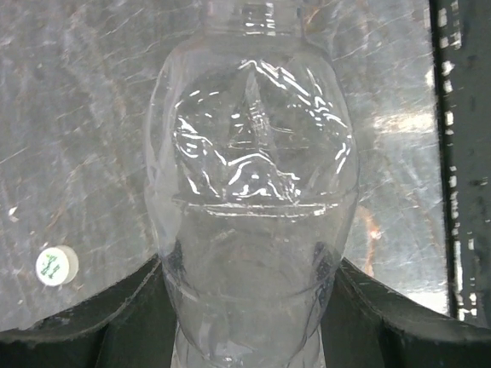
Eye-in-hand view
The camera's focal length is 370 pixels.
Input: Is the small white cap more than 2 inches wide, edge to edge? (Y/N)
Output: N
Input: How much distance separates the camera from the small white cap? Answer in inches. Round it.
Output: 11 inches, roughly.
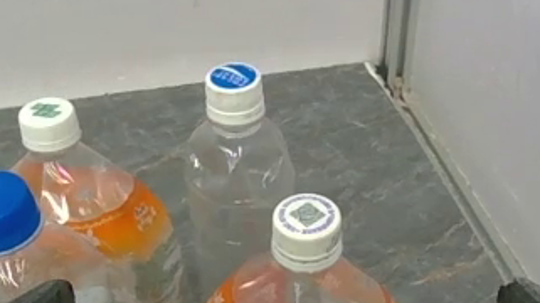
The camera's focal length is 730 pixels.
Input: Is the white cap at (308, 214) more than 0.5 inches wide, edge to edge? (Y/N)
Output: Y
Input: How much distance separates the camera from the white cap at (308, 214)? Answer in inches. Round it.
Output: 12 inches, roughly.
